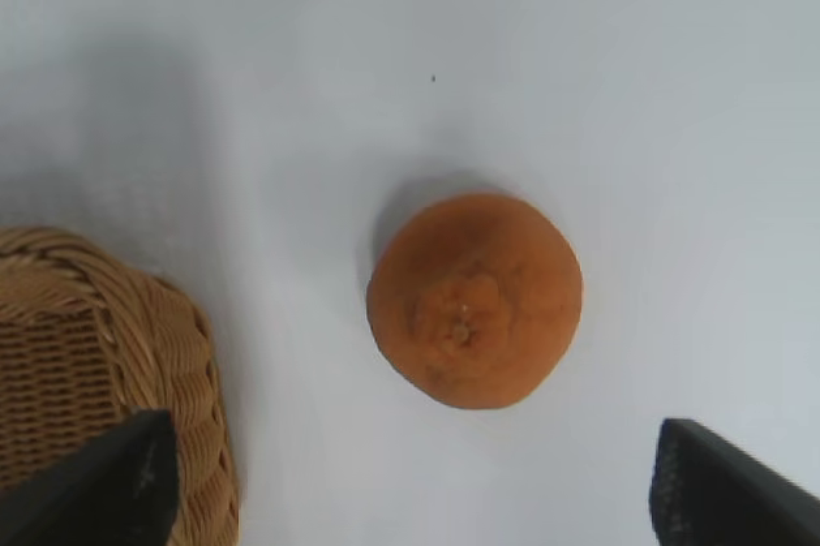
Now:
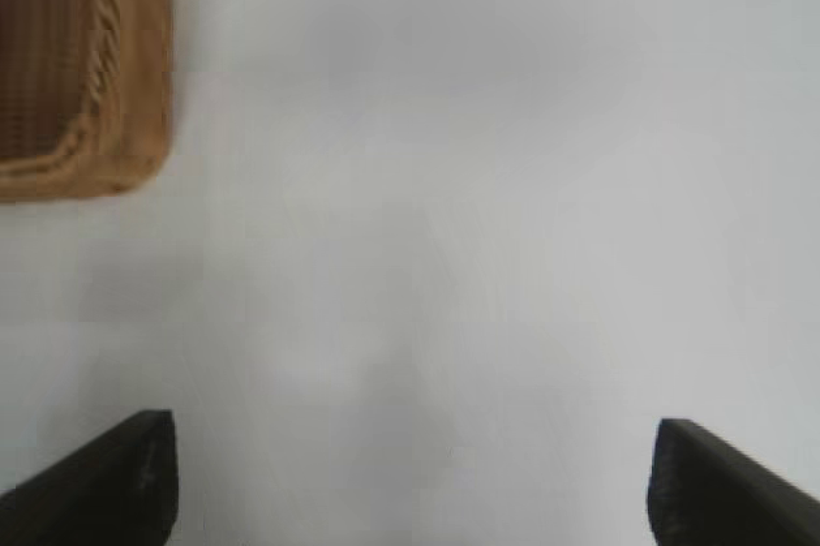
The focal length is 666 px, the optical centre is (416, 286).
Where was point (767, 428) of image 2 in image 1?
out of view
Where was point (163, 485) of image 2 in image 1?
on the gripper
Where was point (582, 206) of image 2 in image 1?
out of view
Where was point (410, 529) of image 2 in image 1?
out of view
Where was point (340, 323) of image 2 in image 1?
out of view
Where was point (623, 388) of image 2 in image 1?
out of view
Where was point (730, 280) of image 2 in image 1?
out of view
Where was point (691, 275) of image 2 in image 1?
out of view
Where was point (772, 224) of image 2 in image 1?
out of view
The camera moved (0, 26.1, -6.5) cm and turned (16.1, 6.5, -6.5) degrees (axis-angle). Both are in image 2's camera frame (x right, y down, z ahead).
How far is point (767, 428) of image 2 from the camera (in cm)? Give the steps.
Match in image 1: out of view, so can't triangulate
Estimated depth ≈ 32.0 cm
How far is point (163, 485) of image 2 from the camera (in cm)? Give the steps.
Match in image 1: it moves with the camera, so can't triangulate
Estimated depth ≈ 11.5 cm
